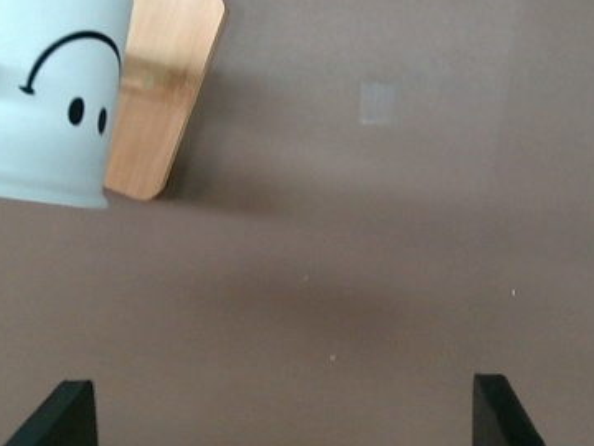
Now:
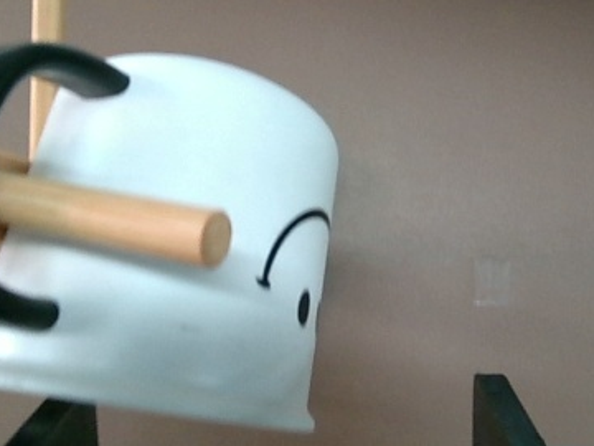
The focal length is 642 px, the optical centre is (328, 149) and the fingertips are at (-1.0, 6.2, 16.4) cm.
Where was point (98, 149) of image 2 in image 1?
out of view
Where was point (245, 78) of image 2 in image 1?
out of view
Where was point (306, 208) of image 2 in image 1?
[74, 30]
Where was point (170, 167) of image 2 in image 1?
out of view
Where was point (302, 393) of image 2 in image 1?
[92, 179]
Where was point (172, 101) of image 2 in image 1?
out of view
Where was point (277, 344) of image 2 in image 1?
[49, 138]
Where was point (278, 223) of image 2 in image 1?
[41, 42]
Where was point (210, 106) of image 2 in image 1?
out of view
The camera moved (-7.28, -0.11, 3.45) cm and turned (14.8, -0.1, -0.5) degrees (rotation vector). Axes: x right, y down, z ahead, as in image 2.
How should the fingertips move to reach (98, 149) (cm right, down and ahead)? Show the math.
In image 1: out of view, so can't triangulate
Depth ≈ 15.0 cm
Right of the camera = (x - centre x) * depth / focal length = (98 - 328) * 15.0 / 642 = -5.4 cm
Down from the camera = (y - centre y) * depth / focal length = (149 - 149) * 15.0 / 642 = 0.0 cm
Offset = (right, down, depth) - fingertips = (-5.4, 0.0, 15.0) - (-1.0, 6.2, 16.4) = (-4.4, -6.2, -1.4) cm
If I closed now, would that point be between the fingertips? no
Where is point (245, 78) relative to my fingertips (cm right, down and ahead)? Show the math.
In image 1: out of view, so can't triangulate
Depth ≈ 16.5 cm
Right of the camera = (x - centre x) * depth / focal length = (245 - 328) * 16.5 / 642 = -2.1 cm
Down from the camera = (y - centre y) * depth / focal length = (78 - 149) * 16.5 / 642 = -1.8 cm
Offset = (right, down, depth) - fingertips = (-2.1, -1.8, 16.5) - (-1.0, 6.2, 16.4) = (-1.1, -8.0, 0.1) cm
If I closed now, would that point be between the fingertips? no
